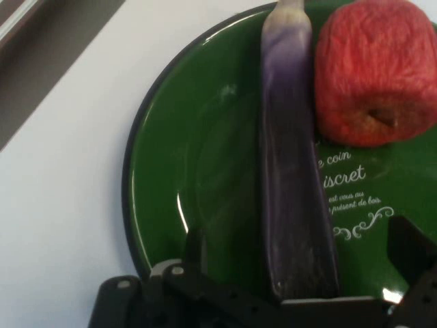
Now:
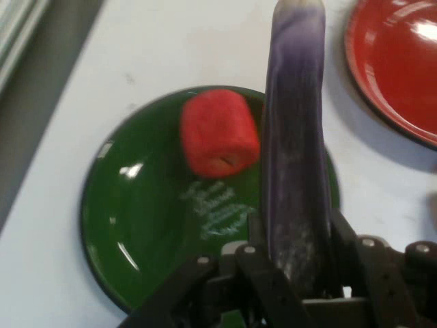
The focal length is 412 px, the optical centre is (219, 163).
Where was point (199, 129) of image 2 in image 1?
[355, 50]
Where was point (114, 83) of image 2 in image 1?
out of view
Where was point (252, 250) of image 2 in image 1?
on the gripper
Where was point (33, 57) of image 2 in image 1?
out of view
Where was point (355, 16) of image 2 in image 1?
out of view
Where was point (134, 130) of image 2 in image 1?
[236, 40]
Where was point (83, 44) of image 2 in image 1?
out of view
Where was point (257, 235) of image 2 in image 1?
on the gripper
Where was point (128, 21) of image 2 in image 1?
out of view
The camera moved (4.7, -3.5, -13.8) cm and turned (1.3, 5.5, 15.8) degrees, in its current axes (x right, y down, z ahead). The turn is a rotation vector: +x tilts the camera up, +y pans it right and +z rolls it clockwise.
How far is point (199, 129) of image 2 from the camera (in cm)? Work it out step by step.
Same point in image 1: (355, 50)
Lens distortion: small
Corrected for the turn = (355, 50) rotated by (-1.3, -5.5, -15.8) degrees = (279, 36)
Shift in y = 36 - 129 = -93 px
Pixels from centre = 36 - 163 = -127 px
Depth = (focal length * move down - pixels from centre * move ahead) / shift = (412 * (-3.5) - (-127) * (-13.8)) / (-93) = (-1442 - 1752.6) / (-93) = -3194.6 / (-93) = 34.4 cm
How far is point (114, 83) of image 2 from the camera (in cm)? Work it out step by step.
Same point in image 1: out of view, so can't triangulate
Estimated depth ~ 44.1 cm
